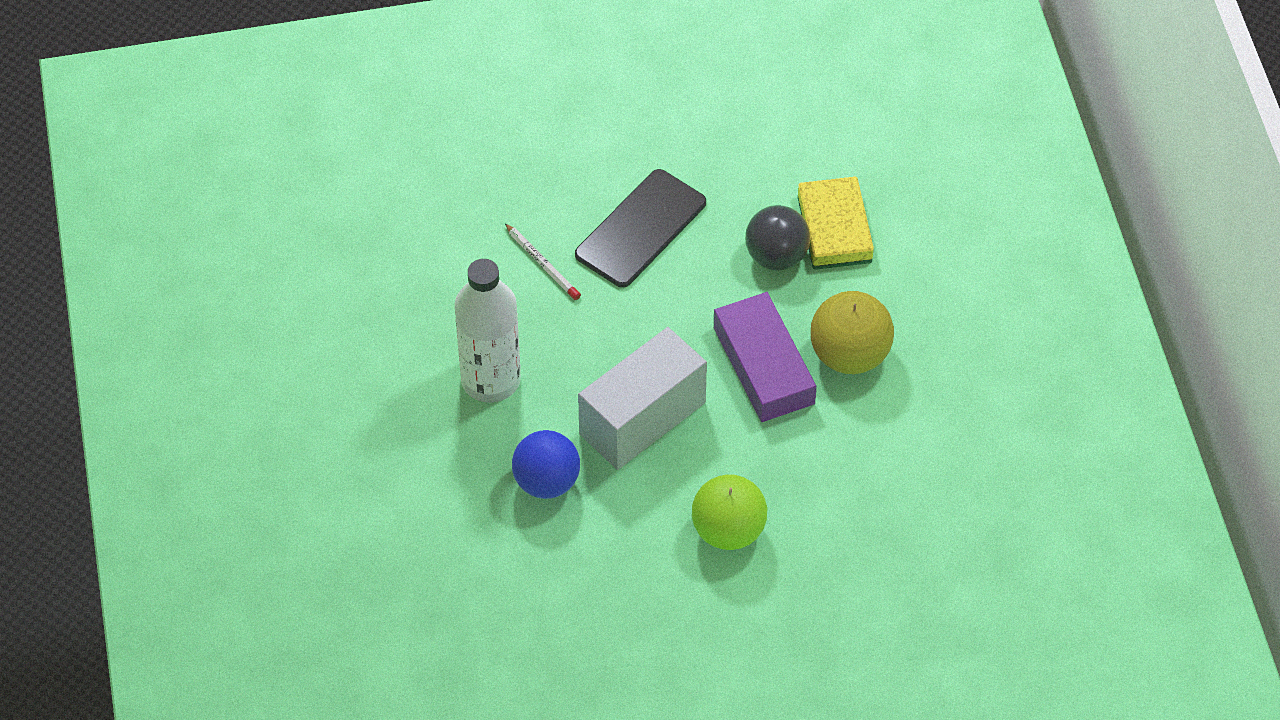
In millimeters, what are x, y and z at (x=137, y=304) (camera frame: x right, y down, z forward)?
(-513, -57, 3096)

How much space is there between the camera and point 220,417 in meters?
3.020

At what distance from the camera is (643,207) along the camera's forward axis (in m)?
3.155

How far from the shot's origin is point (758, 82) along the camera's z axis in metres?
3.258

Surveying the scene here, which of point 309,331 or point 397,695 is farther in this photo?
point 309,331

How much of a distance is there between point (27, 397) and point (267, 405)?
1.154 metres

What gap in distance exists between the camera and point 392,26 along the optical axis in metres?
3.302

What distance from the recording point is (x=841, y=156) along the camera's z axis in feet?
10.508

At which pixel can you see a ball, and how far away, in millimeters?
(545, 464), 2917 millimeters

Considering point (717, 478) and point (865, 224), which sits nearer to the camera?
point (717, 478)

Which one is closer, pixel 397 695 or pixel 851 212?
pixel 397 695

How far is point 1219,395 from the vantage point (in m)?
3.070

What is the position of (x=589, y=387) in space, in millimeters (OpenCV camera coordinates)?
(-49, 27, 2950)

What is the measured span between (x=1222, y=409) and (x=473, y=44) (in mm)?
891

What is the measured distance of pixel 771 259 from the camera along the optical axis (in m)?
3.079

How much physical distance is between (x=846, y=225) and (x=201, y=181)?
2.223ft

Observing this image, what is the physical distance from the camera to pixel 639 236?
10.283 ft

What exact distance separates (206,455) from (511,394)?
308 mm
